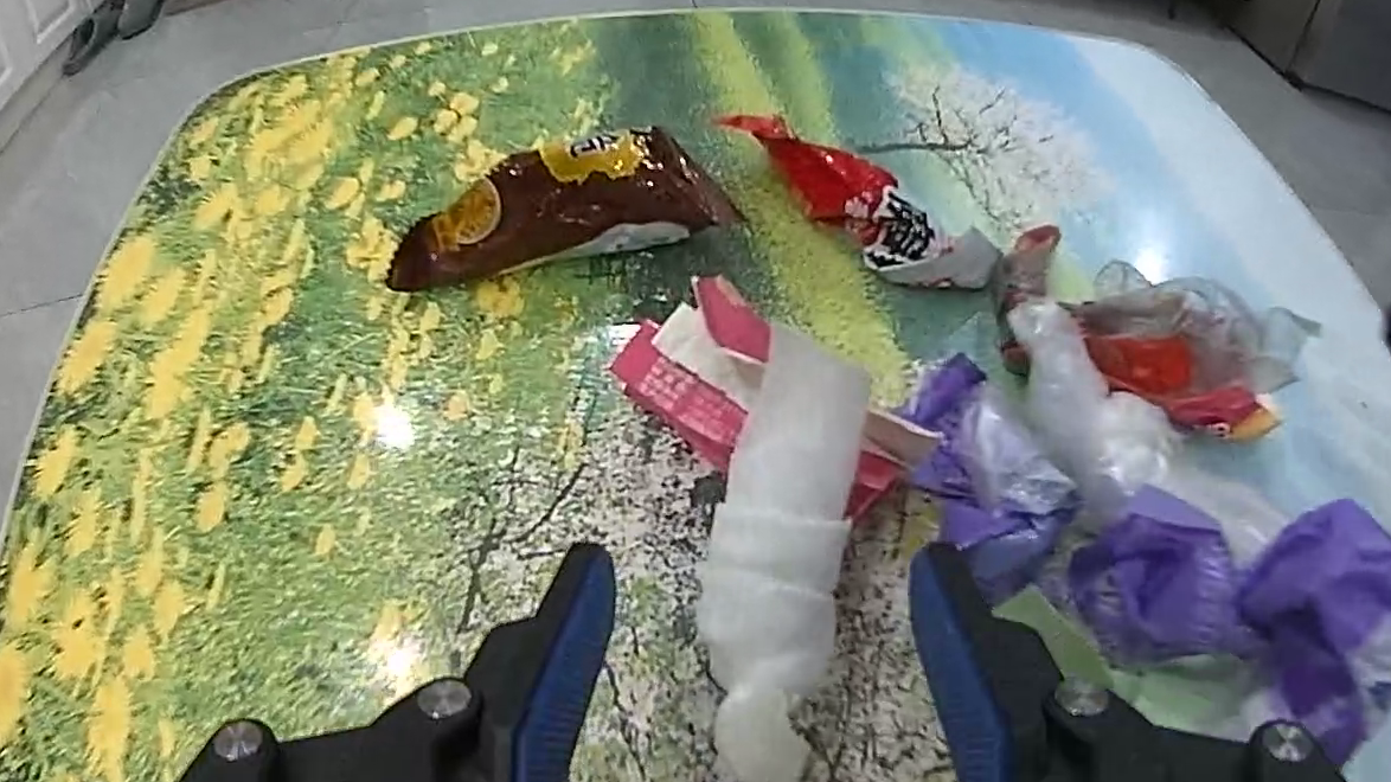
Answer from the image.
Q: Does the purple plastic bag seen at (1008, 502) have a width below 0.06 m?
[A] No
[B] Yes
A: B
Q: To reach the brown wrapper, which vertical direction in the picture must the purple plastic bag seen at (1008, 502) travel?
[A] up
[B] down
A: A
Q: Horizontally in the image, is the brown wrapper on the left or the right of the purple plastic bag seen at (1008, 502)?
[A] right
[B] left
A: B
